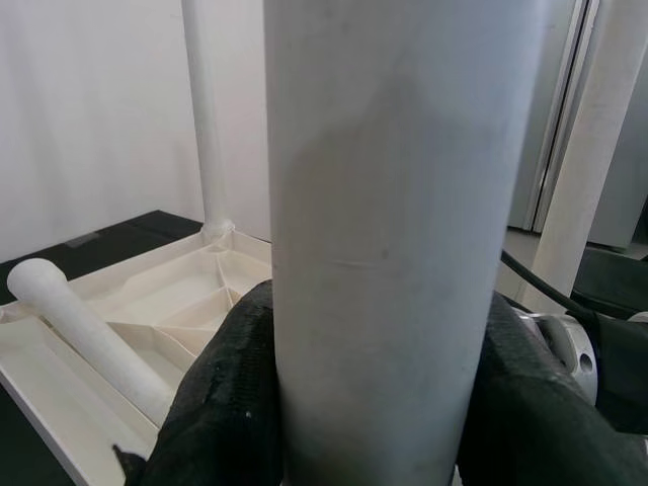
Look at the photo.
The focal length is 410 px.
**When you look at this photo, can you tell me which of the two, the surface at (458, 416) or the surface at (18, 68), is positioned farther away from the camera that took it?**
surface at (18, 68)

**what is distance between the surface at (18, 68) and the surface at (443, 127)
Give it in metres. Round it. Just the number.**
0.69

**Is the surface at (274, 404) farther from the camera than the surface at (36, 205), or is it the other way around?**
surface at (36, 205)

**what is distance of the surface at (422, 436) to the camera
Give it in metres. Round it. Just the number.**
0.06

